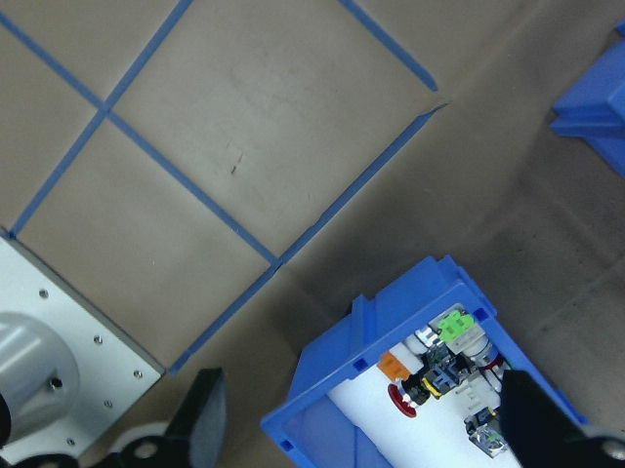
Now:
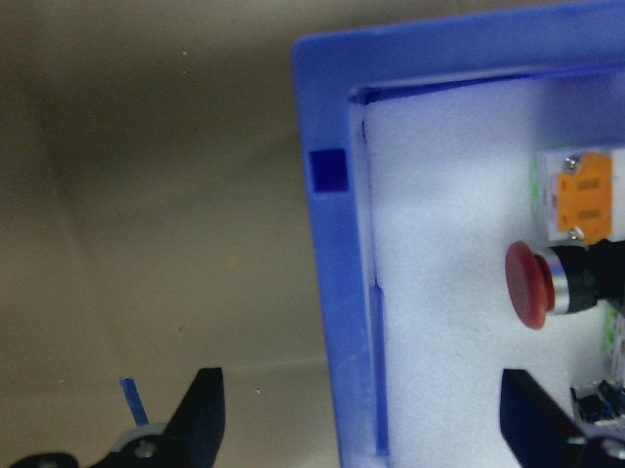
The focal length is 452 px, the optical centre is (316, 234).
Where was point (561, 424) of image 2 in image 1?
on the gripper
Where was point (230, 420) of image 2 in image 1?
[225, 423]
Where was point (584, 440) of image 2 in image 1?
on the gripper
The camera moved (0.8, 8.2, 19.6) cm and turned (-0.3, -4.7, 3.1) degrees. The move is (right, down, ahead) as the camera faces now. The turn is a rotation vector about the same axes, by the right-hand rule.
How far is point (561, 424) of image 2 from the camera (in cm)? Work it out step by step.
Same point in image 1: it moves with the camera, so can't triangulate
Depth ≈ 10.9 cm
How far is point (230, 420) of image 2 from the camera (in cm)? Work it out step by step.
Same point in image 1: (225, 423)
Lens distortion: small
With the camera's turn undone = (225, 423) rotated by (0.3, 4.7, -3.1) degrees = (273, 422)
Shift in x = 273 − 230 = 43 px
Pixels from centre = 273 − 316 = -43 px
Depth = (focal length × move right − pixels from centre × move ahead) ÷ shift = (452 × 0.8 − (-43) × 19.6) ÷ 43 = (361.6 − (-842.8)) ÷ 43 = 1204.4 ÷ 43 = 28.0 cm
